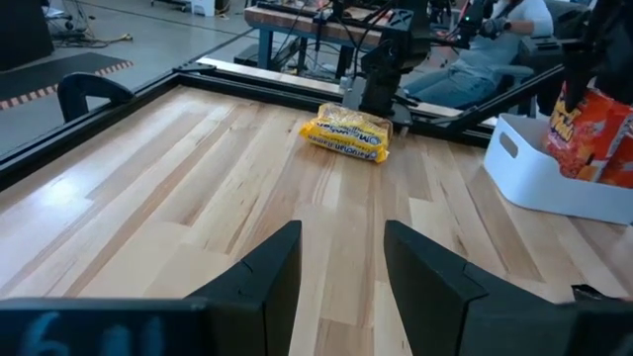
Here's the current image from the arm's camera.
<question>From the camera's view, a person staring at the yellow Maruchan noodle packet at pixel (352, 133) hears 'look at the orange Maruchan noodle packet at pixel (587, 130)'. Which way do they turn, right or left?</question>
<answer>right</answer>
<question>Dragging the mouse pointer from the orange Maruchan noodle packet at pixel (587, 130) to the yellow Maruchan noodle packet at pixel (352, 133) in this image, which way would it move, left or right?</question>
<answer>left</answer>
